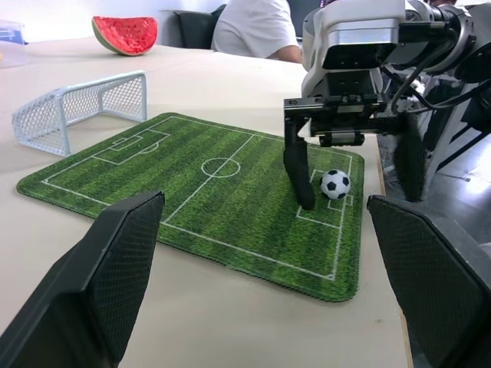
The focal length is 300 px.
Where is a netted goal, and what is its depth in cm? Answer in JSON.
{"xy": [83, 106], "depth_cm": 34.0}
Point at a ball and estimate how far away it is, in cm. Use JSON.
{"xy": [335, 184], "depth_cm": 23.6}
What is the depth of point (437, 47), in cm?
25.8
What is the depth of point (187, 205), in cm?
21.6
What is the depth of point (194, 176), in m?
0.252
